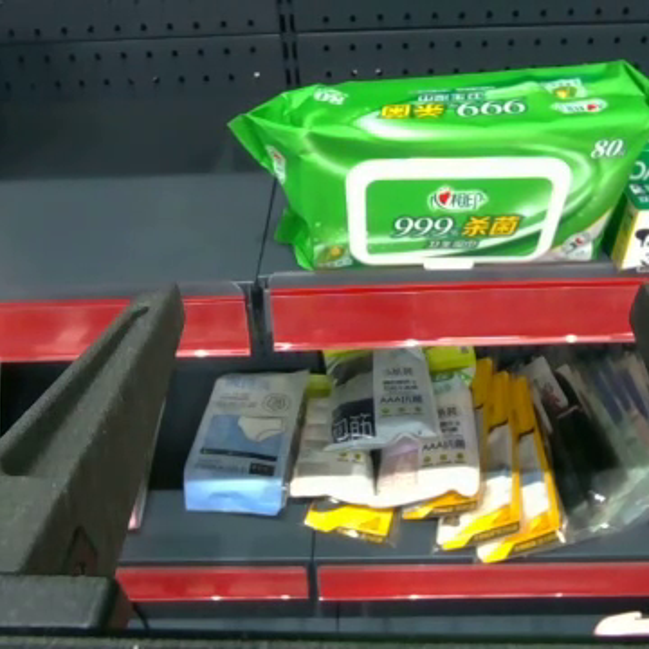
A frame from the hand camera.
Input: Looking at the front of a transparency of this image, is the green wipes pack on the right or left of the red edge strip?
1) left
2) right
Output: 1
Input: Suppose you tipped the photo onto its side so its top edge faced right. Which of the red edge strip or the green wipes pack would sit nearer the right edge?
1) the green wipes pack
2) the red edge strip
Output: 1
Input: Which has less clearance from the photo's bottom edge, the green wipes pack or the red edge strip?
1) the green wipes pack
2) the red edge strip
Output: 2
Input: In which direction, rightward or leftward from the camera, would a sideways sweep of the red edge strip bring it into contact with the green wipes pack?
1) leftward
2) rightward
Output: 1
